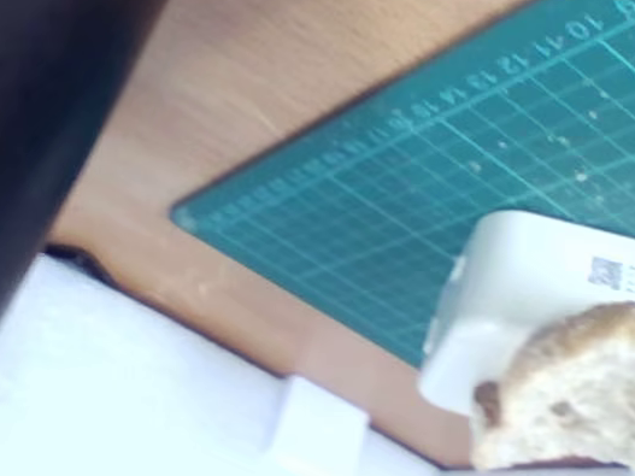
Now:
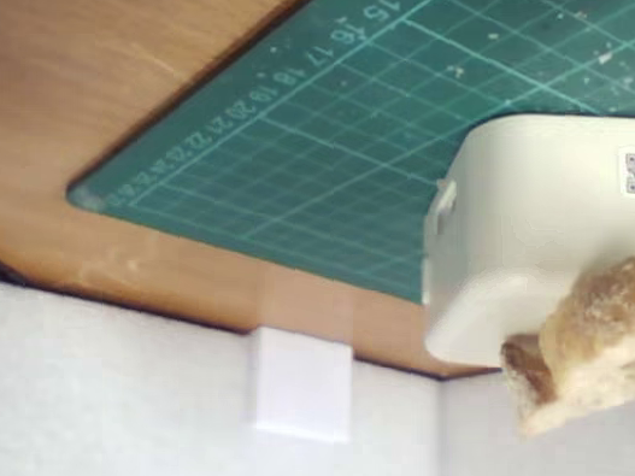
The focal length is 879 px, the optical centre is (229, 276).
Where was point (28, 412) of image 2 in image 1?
[91, 389]
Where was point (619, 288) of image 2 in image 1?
[553, 334]
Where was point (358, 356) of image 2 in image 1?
[373, 424]
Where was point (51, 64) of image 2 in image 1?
[187, 105]
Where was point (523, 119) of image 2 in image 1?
[523, 215]
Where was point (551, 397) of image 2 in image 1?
[498, 423]
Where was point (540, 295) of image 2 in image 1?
[504, 343]
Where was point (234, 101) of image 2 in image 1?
[311, 159]
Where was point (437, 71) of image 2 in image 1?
[462, 164]
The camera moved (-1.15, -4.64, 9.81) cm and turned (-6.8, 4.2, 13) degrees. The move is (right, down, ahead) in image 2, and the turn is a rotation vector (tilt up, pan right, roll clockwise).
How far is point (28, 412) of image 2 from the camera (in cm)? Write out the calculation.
Match in image 1: (91, 389)
Lens distortion: small
Corrected for the turn = (91, 389) rotated by (6.8, -4.2, -13) degrees = (44, 321)
Parallax in y = 321 - 412 = -91 px
Pixels from centre = 321 - 276 = 45 px
Depth = (focal length × move down - pixels from centre × move ahead) / parallax = (879 × (-4.64) - 45 × 9.81) / (-91) = (-4078.56 - 441.45) / (-91) = -4520.01 / (-91) = 49.7 cm
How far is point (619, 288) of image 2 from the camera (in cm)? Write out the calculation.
Match in image 1: (553, 334)
Lens distortion: small
Corrected for the turn = (553, 334) rotated by (6.8, -4.2, -13) degrees = (476, 165)
Parallax in x = 476 - 619 = -143 px
Pixels from centre = 476 - 229 = 247 px
Depth = (focal length × move right - pixels from centre × move ahead) / parallax = (879 × (-1.15) - 247 × 9.81) / (-143) = (-1010.85 - 2423.07) / (-143) = -3433.92 / (-143) = 24.0 cm
